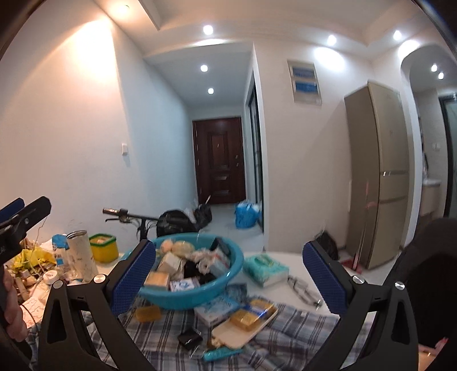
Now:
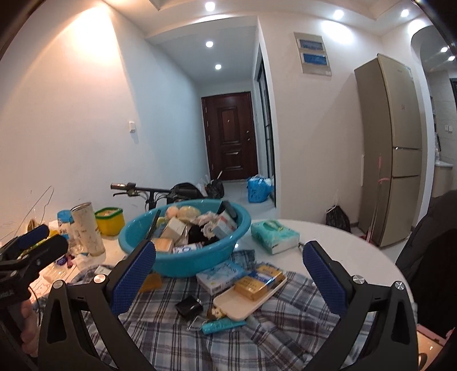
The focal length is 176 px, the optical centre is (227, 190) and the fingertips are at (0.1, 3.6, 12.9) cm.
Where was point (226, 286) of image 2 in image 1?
[222, 318]
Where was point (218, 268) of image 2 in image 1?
[214, 303]
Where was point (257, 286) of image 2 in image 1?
[251, 318]
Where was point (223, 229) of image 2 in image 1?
[218, 267]
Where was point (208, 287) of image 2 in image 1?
[206, 320]
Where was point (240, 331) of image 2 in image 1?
[238, 357]
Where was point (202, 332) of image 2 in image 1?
[203, 360]
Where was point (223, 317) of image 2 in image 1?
[222, 346]
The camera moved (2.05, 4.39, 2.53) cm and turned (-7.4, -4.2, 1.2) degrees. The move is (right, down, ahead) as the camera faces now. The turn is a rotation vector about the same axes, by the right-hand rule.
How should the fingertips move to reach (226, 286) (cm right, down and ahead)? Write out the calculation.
Same point in image 1: (222, 318)
Lens distortion: large, but it has little effect on this depth
Without the rotation = (222, 318) rotated by (7.4, 4.2, -1.2) degrees = (237, 286)
Parallax in x = 237 - 226 = 11 px
Pixels from centre = 237 - 227 = 10 px
Depth = (focal length × move right - pixels from centre × move ahead) / parallax = (176 × 2.05 - 10 × 2.53) / 11 = (360.8 - 25.3) / 11 = 335.5 / 11 = 30.5 cm
Right of the camera ≈ -0.2 cm
Down from the camera ≈ 18.6 cm
From the fingertips = (right, down, depth) - fingertips = (-0.2, 18.6, 30.5) - (0.1, 3.6, 12.9) = (-0.3, 15.0, 17.6) cm
If I closed now, would that point be between the fingertips? no
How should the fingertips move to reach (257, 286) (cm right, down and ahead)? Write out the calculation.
Same point in image 1: (251, 318)
Lens distortion: too large to triangulate
Depth ≈ 28.1 cm
Right of the camera ≈ 5.4 cm
Down from the camera ≈ 17.2 cm
From the fingertips = (right, down, depth) - fingertips = (5.4, 17.2, 28.1) - (0.1, 3.6, 12.9) = (5.3, 13.6, 15.2) cm
If I closed now, would that point be between the fingertips? no
